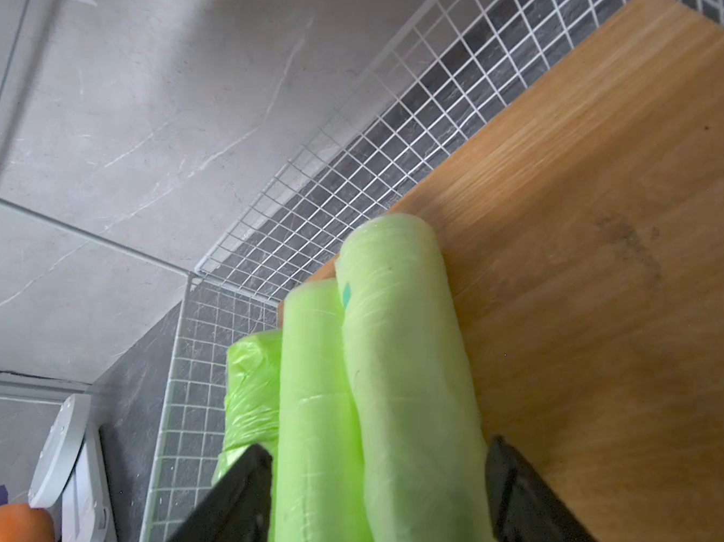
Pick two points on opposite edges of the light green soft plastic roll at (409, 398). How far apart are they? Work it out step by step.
Actual size ~ 4.3 cm
Opposite edges: (356, 406), (473, 390)
Apparent size = sqrt((473 - 356)**2 + (406 - 390)**2) = 118 px
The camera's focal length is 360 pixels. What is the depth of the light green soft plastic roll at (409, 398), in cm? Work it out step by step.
Depth = focal length * actual size / apparent size = 360 * 4.3 / 118 = 13.1 cm
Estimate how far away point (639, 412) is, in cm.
11.6
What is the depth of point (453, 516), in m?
0.103
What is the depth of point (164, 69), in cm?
28.6
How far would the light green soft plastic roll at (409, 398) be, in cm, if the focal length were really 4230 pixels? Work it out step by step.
Depth = focal length * actual size / apparent size = 4230 * 4.3 / 118 = 154.1 cm
